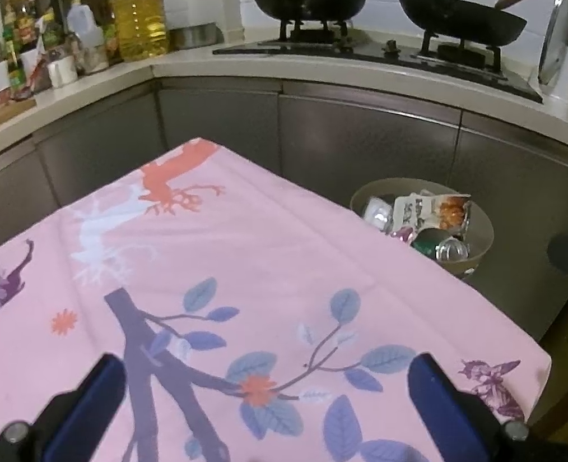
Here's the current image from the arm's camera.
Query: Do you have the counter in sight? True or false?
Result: true
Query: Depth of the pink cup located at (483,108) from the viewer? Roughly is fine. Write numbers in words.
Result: pink cup not found
